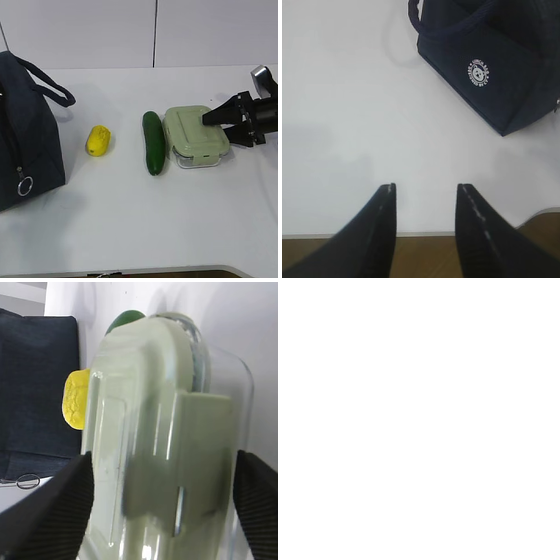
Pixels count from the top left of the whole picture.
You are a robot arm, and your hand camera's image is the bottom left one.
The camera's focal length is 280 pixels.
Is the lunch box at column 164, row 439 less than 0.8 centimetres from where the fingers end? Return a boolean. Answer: false
